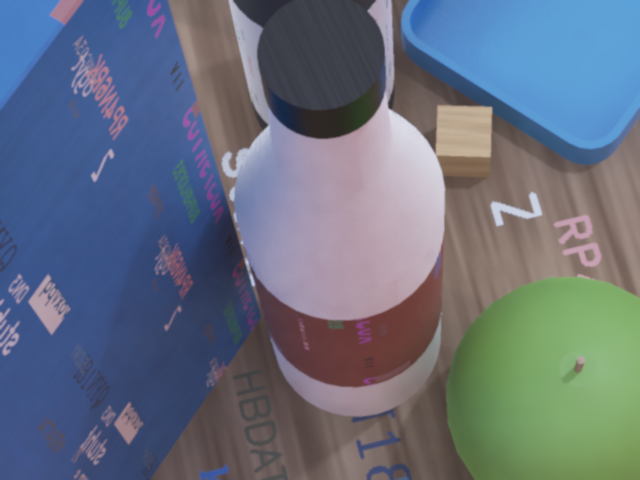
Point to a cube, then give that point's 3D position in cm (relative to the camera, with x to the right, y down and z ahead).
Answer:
(464,140), at (5.2, -3.6, 62.6)

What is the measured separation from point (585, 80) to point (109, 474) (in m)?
0.232

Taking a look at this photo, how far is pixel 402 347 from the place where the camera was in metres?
0.550

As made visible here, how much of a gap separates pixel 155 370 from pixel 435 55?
174 millimetres

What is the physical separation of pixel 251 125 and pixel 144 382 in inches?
5.73

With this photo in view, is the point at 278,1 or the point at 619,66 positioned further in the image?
the point at 619,66

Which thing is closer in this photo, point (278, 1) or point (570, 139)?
point (278, 1)

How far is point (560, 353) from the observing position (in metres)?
0.541

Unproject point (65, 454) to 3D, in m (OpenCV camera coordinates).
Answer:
(-0.074, 0.063, 0.509)

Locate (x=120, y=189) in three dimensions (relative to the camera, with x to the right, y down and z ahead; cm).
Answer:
(-5.0, -1.3, 43.5)

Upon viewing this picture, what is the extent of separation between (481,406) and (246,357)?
0.108 m

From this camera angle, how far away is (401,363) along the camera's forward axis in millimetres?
566

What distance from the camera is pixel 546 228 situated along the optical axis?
633mm

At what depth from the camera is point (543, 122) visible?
631 mm

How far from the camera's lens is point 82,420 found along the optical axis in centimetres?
50.6

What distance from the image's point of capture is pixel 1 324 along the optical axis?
16.23 inches

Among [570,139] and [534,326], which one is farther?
[570,139]

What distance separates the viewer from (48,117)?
37.4cm
